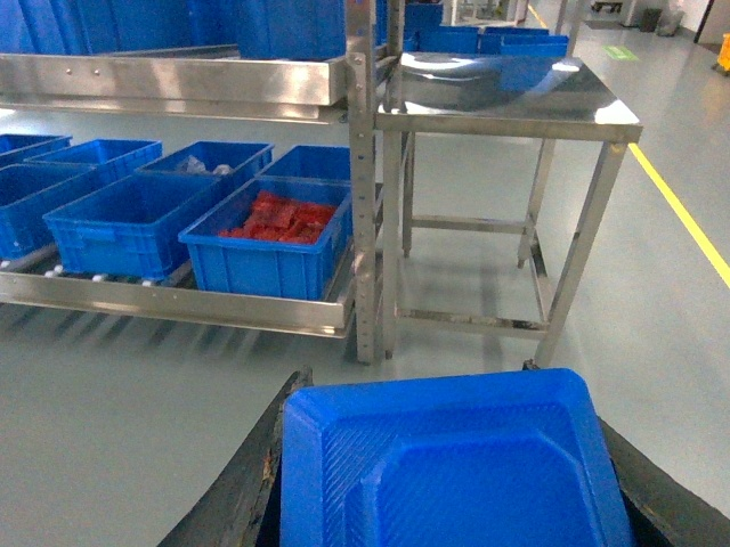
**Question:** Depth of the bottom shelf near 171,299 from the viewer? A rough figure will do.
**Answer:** 47 inches

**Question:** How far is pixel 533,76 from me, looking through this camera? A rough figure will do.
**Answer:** 48 inches

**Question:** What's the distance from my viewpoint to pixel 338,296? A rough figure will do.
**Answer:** 46 inches

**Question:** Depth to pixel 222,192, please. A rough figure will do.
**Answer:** 59 inches

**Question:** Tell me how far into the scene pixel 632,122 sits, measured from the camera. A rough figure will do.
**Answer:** 37 inches

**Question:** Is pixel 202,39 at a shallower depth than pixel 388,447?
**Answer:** No

